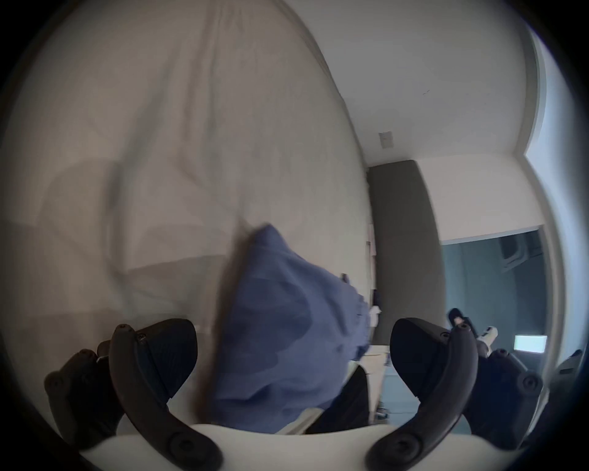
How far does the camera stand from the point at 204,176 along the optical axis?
3.56 inches

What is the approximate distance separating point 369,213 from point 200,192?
3.412ft

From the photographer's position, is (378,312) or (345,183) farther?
(378,312)

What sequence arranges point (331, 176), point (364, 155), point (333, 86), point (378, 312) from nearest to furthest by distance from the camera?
point (331, 176), point (333, 86), point (378, 312), point (364, 155)

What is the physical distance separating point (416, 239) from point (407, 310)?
0.489 meters

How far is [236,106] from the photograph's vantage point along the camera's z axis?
0.111 meters

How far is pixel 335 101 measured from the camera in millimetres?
584

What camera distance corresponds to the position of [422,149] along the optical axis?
1.173m

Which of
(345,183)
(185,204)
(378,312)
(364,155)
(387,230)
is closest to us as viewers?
(185,204)

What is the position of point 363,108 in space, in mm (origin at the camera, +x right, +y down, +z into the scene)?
(505, -946, 994)

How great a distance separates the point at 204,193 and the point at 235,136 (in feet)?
0.183

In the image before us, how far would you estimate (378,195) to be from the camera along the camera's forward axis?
1307mm

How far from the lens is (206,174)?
9.2 centimetres

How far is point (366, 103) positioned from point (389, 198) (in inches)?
30.02

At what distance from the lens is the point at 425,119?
90.6 centimetres

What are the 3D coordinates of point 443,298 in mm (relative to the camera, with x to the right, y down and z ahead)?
(935, 392, 788)

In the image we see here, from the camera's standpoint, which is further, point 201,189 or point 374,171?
point 374,171

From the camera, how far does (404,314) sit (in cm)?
88.3

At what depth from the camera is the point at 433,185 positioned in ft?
3.691

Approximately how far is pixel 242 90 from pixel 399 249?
4.082ft

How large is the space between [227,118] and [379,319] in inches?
47.55

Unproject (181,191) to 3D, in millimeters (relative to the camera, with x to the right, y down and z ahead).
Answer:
(-60, -24, 77)
